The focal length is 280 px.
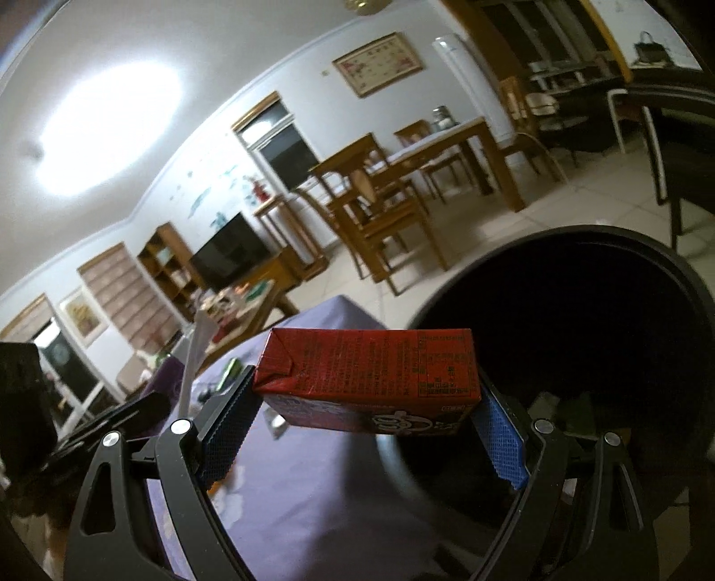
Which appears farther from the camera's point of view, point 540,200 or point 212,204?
point 212,204

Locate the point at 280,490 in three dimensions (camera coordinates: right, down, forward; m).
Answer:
(-0.067, 0.162, 0.187)

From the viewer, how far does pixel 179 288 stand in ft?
11.67

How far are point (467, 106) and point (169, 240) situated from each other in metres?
4.50

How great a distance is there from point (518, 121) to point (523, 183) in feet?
2.00

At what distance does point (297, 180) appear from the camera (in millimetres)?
3370

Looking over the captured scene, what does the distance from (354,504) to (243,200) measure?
12.687 ft

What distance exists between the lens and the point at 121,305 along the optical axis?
2773 mm

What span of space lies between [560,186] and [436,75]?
218.0 cm

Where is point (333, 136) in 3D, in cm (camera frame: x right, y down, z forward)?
(-33.1, -205.5, 303.8)

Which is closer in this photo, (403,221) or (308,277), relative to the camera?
(403,221)

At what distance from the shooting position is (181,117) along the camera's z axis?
2.29 m

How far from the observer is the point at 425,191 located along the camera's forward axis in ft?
10.37

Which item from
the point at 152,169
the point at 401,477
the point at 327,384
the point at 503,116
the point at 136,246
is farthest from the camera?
the point at 136,246

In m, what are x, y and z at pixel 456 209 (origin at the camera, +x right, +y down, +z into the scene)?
(0.946, -0.876, 2.489)

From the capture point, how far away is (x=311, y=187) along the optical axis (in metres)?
3.31

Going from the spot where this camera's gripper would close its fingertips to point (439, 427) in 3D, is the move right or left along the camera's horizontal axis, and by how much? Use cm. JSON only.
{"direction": "right", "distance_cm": 3.3}

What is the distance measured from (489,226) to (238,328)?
1977 millimetres

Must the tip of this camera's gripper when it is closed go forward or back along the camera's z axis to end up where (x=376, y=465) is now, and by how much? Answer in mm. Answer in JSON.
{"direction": "forward", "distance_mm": 44}

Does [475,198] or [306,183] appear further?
[306,183]

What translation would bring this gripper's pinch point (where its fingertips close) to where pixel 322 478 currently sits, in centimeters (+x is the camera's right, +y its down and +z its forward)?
(-2.9, 9.9, 4.8)

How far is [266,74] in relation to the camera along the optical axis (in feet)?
8.36

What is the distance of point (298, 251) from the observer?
3522 millimetres

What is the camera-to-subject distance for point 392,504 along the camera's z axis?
14.4 cm

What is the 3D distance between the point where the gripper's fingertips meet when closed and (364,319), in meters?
0.31

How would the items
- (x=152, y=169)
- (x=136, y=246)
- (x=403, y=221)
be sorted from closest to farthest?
(x=403, y=221)
(x=152, y=169)
(x=136, y=246)

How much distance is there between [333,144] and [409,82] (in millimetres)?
1295
